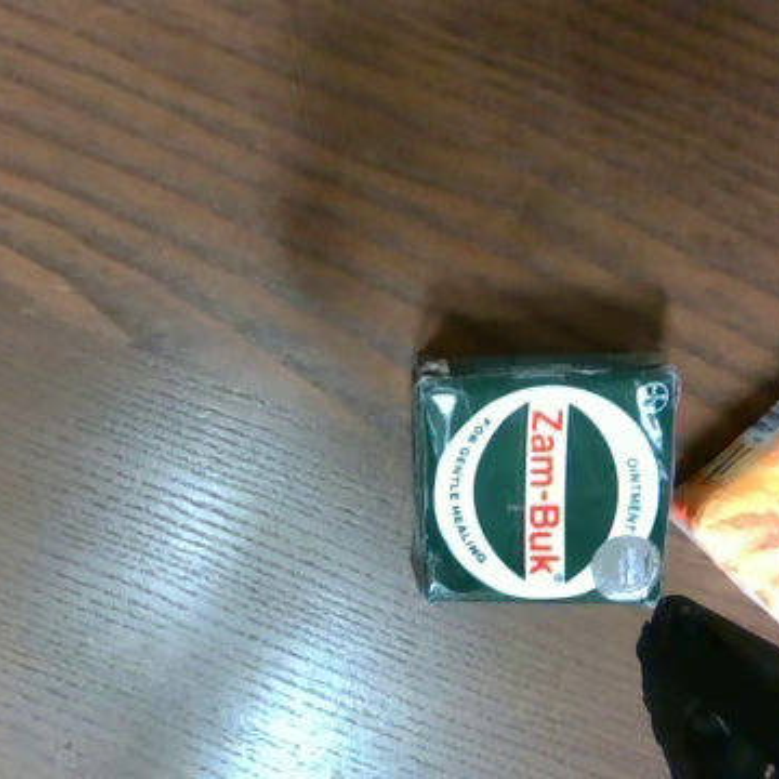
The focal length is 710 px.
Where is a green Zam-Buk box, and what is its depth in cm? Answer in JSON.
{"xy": [542, 431], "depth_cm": 17.2}
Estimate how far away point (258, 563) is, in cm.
21.5
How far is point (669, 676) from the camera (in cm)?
8.6
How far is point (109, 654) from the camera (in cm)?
22.7
